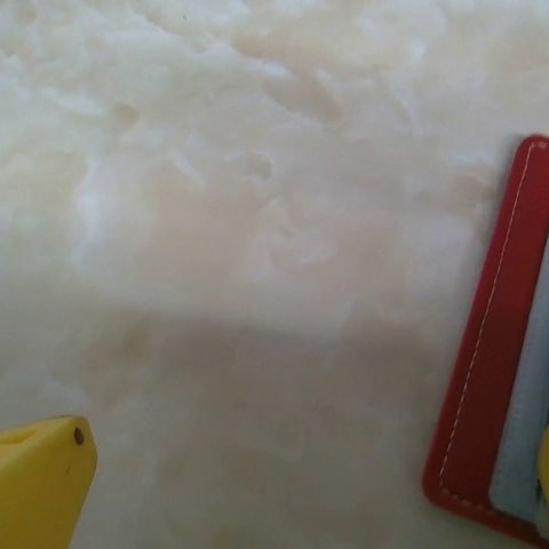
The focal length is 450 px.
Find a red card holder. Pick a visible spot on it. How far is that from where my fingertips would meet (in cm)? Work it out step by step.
Where the fingertips would meet: at (316, 442), depth ≈ 9.4 cm
Red card holder: at (459, 471), depth ≈ 10.9 cm
Ahead = object depth - fingertip depth = 10.9 - 9.4 = 1.5 cm
Right of the fingertips ≈ 3.5 cm
Down from the fingertips ≈ 1.3 cm
Total distance = √(ahead² + right² + down²) = √(1.5² + 3.5² + 1.3²) = 4.0 cm
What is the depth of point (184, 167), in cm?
14.8
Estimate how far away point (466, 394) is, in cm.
11.4
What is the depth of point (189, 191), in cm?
14.5
